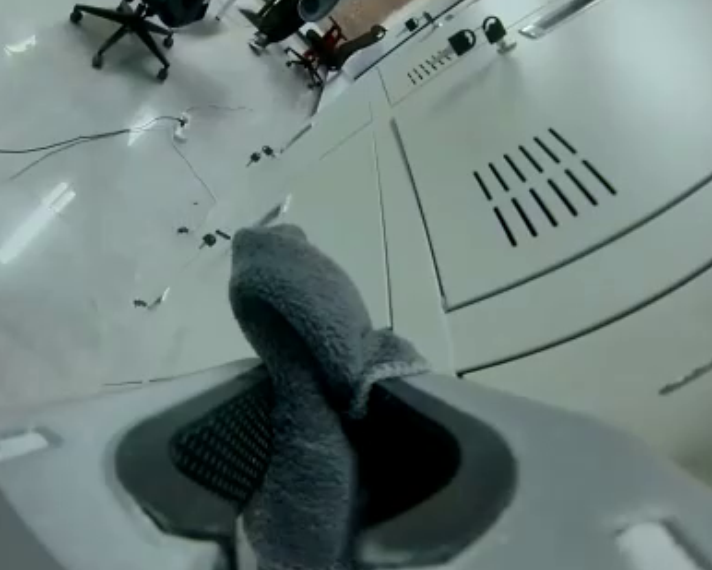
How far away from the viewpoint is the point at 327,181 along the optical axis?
12.06 inches

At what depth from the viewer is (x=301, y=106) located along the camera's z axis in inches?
91.89

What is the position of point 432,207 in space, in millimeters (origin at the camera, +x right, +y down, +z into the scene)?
(51, -49, 176)

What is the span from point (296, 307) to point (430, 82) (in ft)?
1.047

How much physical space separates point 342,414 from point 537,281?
0.092 m

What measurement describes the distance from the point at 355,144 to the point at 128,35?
1837mm

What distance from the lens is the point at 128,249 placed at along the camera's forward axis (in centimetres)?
79.2

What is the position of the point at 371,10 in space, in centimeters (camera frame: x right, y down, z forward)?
(36.3, -384.0, 276.1)

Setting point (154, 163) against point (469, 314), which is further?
point (154, 163)

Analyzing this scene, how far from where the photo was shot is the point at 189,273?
20.55 inches

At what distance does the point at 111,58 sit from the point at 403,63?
1.571m

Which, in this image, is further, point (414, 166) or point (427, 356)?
point (414, 166)

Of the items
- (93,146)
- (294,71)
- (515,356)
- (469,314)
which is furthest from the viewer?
(294,71)

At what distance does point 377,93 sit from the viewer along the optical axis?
36.6 centimetres

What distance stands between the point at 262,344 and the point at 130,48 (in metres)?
1.907

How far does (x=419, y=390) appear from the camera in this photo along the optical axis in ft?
0.258

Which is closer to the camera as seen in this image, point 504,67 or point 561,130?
point 561,130

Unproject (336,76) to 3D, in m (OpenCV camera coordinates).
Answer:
(-0.186, -2.609, 2.866)

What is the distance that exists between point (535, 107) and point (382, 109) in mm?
219

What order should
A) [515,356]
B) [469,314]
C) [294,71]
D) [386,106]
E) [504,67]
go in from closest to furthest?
1. [515,356]
2. [469,314]
3. [504,67]
4. [386,106]
5. [294,71]

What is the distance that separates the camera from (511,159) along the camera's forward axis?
5.80 inches

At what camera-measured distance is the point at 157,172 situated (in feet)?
3.119

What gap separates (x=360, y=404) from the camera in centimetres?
8.6
